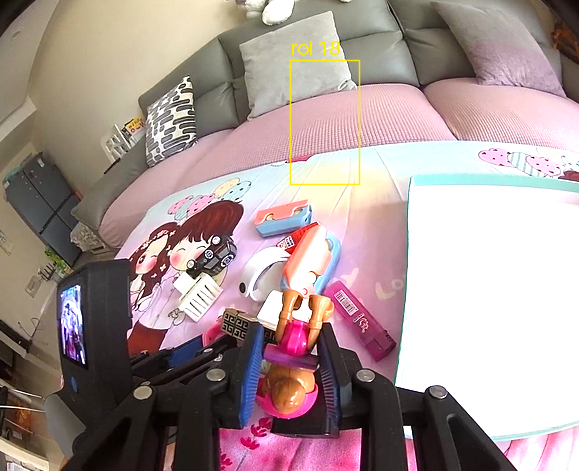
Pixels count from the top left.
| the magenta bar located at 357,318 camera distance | 17.7cm. |
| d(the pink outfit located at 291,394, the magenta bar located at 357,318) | 9.6cm. |
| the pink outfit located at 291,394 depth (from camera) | 9.8cm. |
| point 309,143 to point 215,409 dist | 49.4cm. |
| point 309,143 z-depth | 48.3cm. |
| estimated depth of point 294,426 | 11.2cm. |
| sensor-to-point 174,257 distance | 36.2cm. |
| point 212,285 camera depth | 26.0cm. |
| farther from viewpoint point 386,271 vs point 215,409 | Point 386,271. |
